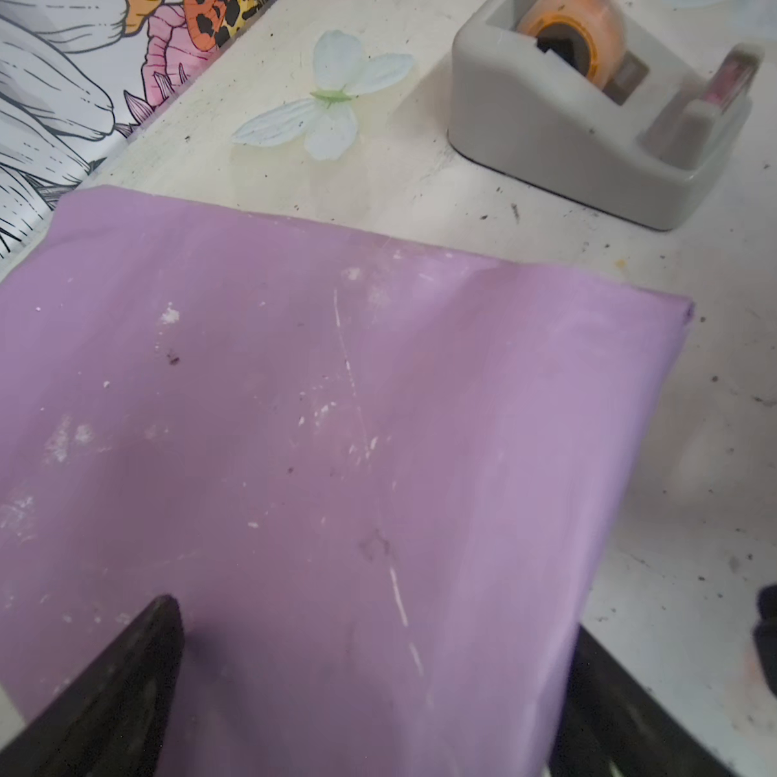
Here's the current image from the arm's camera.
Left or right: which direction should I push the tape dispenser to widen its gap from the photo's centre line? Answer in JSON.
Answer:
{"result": "right"}
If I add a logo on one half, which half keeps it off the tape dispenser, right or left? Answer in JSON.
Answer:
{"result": "left"}
